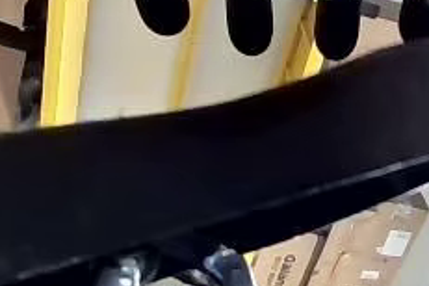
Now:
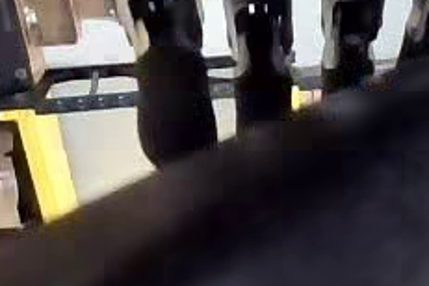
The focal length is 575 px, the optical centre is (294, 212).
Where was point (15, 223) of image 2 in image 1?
[17, 23]
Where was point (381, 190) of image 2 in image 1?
moved
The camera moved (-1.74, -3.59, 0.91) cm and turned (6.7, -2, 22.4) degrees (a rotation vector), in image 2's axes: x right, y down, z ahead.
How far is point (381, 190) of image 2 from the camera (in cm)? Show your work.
Same point in image 1: it moved, so can't triangulate
Estimated depth ≈ 6.4 cm
